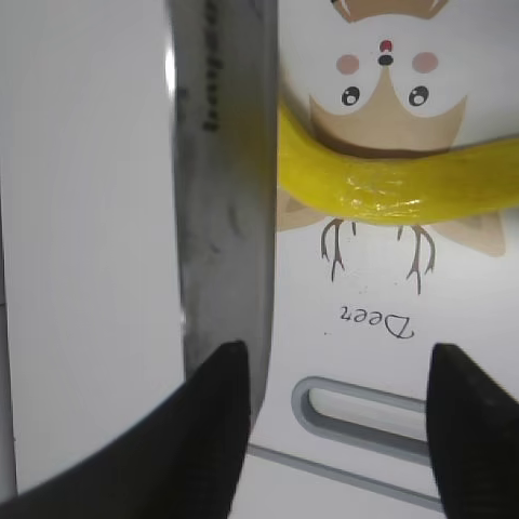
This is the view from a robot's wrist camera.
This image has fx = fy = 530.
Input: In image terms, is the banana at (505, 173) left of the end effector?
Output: no
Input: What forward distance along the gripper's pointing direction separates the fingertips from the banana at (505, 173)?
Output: roughly 13.6cm
